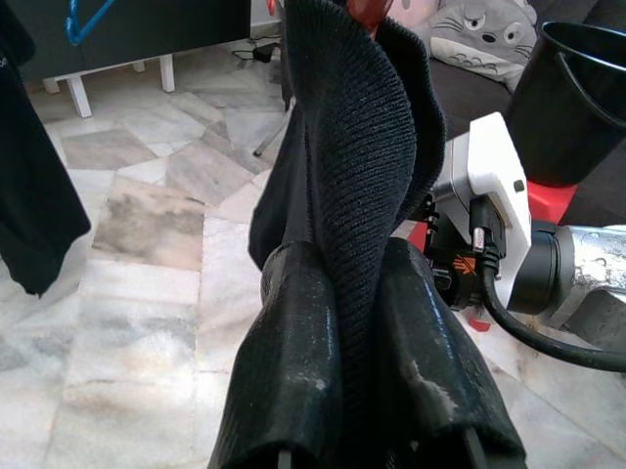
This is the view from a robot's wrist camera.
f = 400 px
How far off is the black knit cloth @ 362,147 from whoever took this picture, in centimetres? 7cm.
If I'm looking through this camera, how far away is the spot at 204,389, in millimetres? 882mm.
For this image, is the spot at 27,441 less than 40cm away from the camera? No.
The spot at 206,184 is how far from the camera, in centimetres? 134cm.
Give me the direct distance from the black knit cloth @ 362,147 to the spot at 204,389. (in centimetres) 93cm.
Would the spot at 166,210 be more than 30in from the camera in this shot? Yes.
